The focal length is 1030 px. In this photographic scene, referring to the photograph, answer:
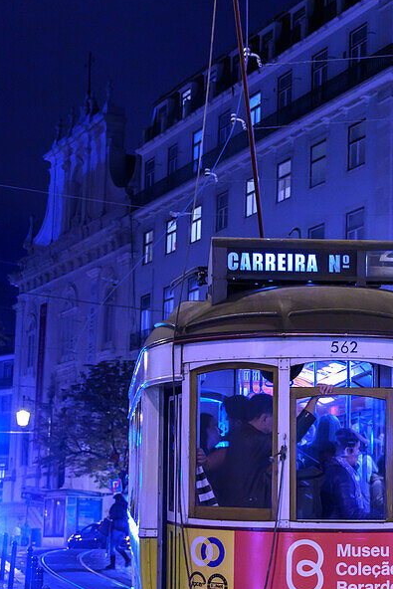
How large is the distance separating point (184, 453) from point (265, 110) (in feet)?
110

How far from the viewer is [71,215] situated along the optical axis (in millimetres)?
54217

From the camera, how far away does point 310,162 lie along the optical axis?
35.6 metres

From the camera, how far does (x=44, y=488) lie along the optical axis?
51742 mm

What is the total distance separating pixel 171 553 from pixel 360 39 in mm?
28731

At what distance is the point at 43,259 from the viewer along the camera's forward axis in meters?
55.9

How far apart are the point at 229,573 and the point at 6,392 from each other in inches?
2454

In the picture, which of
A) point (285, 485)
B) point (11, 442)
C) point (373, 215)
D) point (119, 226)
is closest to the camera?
point (285, 485)

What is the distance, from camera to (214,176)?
37439 millimetres

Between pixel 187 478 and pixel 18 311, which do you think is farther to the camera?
pixel 18 311

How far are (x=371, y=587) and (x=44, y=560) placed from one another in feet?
70.7

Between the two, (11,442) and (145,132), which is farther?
(11,442)

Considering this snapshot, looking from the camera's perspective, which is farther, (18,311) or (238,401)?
(18,311)

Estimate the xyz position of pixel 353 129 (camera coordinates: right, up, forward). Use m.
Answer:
(5.08, 5.29, 33.58)

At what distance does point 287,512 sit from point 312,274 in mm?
1936

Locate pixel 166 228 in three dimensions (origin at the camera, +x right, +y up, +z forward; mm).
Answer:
(-1272, 2814, 44541)

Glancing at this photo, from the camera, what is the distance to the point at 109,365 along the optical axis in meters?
41.4

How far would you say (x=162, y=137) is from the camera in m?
46.7

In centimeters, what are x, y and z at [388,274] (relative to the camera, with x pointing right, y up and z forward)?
(142, 15, 759)

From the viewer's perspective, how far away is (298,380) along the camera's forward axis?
21.7 feet

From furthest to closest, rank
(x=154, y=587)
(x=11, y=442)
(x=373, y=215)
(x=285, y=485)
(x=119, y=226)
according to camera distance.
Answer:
(x=11, y=442) > (x=119, y=226) > (x=373, y=215) > (x=154, y=587) > (x=285, y=485)

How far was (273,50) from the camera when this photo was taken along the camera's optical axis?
38684mm

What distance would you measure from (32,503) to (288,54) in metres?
26.0
